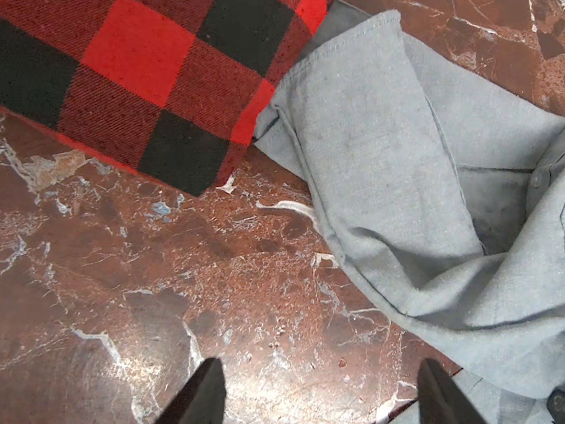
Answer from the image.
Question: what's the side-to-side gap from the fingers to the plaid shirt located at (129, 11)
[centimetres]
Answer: 8.9 cm left

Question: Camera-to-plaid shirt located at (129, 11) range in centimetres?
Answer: 16.5 cm

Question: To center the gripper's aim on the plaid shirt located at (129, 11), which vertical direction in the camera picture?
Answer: up

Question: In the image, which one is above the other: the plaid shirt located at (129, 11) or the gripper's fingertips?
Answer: the plaid shirt located at (129, 11)

